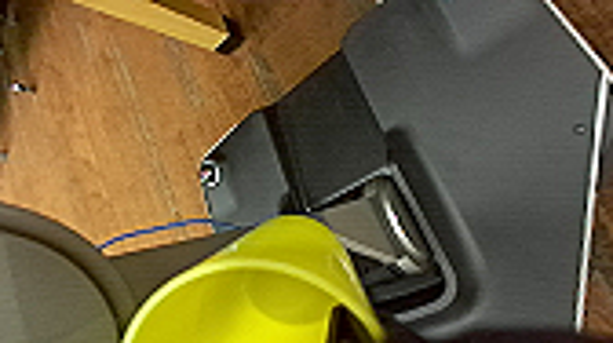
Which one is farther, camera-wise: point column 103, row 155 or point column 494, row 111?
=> point column 103, row 155
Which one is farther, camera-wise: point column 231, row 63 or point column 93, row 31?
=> point column 93, row 31
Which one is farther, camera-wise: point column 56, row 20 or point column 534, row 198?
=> point column 56, row 20
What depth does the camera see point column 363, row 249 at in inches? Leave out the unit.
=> 13.1
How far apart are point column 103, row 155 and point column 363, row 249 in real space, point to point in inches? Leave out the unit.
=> 61.1
